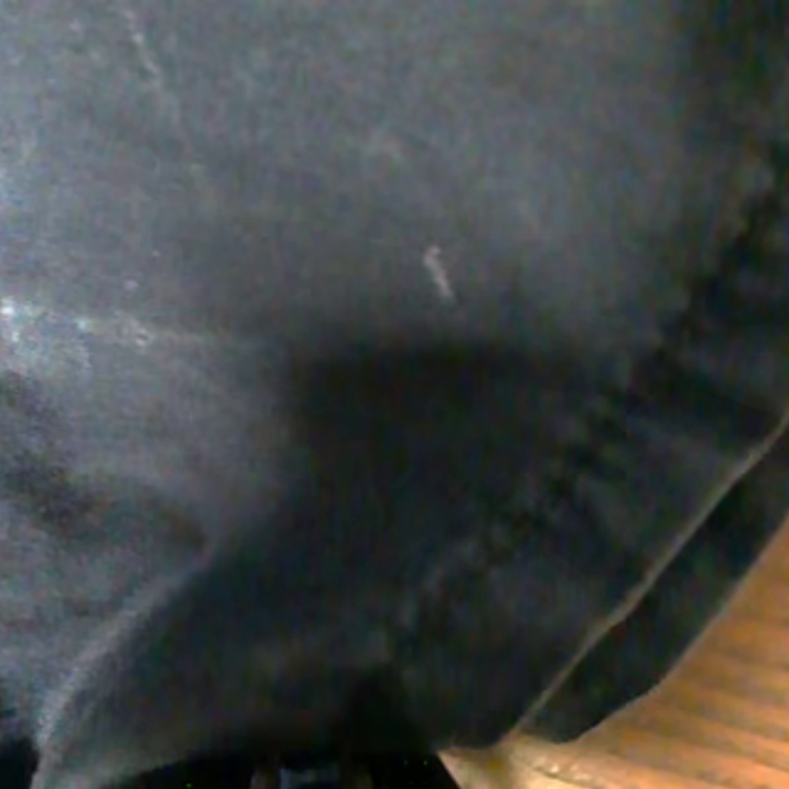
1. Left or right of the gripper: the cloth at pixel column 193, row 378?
Left!
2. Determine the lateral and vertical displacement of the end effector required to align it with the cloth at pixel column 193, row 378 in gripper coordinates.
Move 1.2 cm left and 4.0 cm up.
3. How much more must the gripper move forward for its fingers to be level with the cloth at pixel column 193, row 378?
That'd be 1.2 cm.
